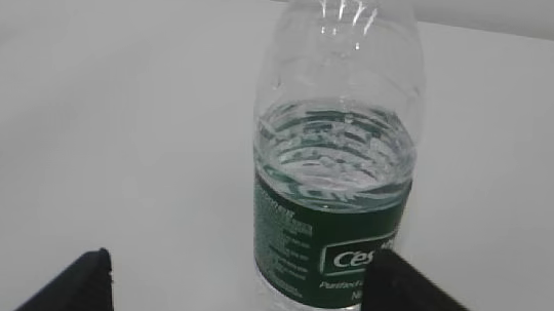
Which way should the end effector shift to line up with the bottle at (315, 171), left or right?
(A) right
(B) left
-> A
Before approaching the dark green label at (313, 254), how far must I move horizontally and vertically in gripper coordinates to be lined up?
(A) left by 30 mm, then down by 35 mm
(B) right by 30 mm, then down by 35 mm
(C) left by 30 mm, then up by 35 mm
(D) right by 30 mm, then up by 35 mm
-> B
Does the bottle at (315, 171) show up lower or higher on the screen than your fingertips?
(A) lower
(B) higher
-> B
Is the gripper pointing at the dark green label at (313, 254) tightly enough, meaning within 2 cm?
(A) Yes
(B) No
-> B
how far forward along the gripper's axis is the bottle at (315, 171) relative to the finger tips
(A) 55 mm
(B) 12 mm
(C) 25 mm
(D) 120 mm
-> A
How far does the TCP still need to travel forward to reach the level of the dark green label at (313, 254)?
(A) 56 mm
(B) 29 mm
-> A
